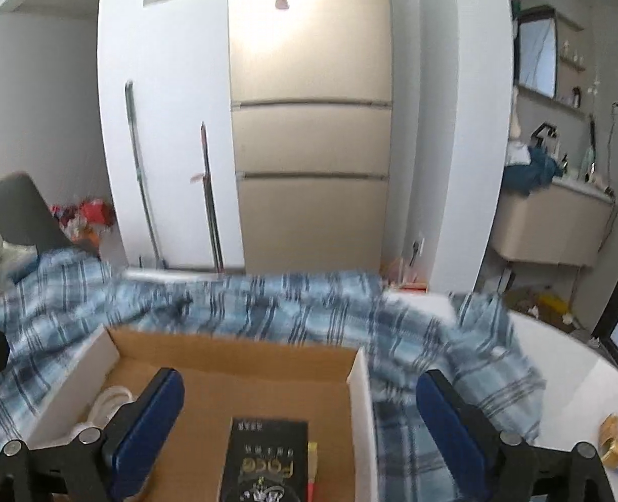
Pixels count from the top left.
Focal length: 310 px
Determine whether the surface at (448, 246) is positioned farther from the camera than the surface at (58, 149). True or false? false
Depth reading at the surface at (458, 302) in metres? From the viewpoint of this photo, the surface at (458, 302) is 0.35m away.
How far away from the viewer does the surface at (148, 181) sit in metres? Seen from the camera, the surface at (148, 181) lies at a depth of 1.54m.
Tell me if the surface at (483, 162) is beyond 2m from the camera. True or false? false
i need the depth for the surface at (278, 198)
Report lengths in metres. Judging by eye, the surface at (278, 198) is 1.06m from the camera.
Compute the depth of the surface at (129, 216) in camera coordinates. Report lengths in metres. The surface at (129, 216) has a depth from the camera of 1.64m.
How far apart, point to point, are the surface at (448, 246) and the surface at (483, 162) in metres? In the real scene, the surface at (448, 246) and the surface at (483, 162) are separated by 0.39m, point to point.
Tell me the distance between the surface at (458, 302) and the surface at (148, 181). Report lengths in metres. From the surface at (458, 302) to the surface at (148, 181) it is 1.67m.
